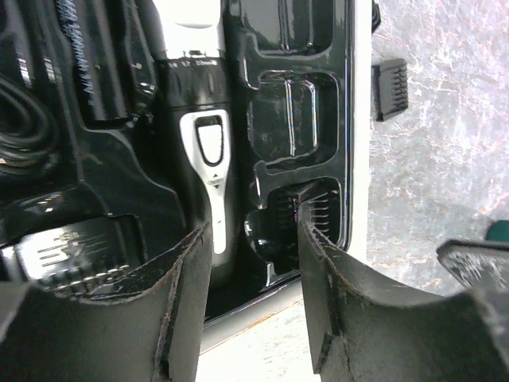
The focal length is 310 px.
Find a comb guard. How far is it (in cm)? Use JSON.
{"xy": [390, 89], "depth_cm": 27.8}
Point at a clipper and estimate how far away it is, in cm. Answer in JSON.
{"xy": [203, 135], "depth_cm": 14.3}
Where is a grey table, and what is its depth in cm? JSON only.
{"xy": [445, 183], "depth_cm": 39.6}
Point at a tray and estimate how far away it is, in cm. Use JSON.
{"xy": [347, 159], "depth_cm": 19.3}
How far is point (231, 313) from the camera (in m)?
0.17
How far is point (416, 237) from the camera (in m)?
0.38
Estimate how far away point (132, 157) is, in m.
0.13
